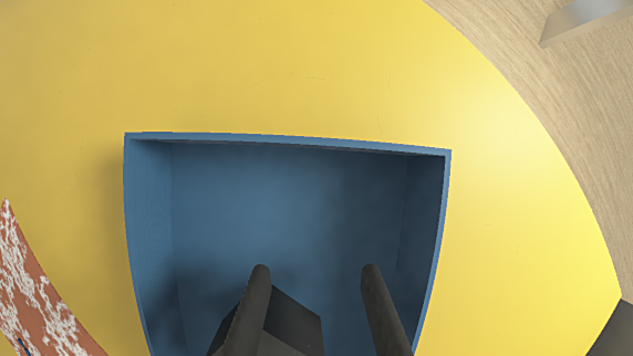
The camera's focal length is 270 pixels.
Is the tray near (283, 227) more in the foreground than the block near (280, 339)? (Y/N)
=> N.
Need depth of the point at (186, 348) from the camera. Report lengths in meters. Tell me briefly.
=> The distance from the camera to the point at (186, 348) is 0.148m.
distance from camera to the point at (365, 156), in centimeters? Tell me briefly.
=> In camera coordinates, the point at (365, 156) has a depth of 14.5cm.
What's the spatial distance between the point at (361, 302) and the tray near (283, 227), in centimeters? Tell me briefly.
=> Measured point to point, the point at (361, 302) and the tray near (283, 227) are 6.9cm apart.
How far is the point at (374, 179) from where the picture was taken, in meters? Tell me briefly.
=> Relative to the camera, the point at (374, 179) sits at a depth of 0.147m.
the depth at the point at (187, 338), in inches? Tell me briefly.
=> The point at (187, 338) sits 5.9in from the camera.
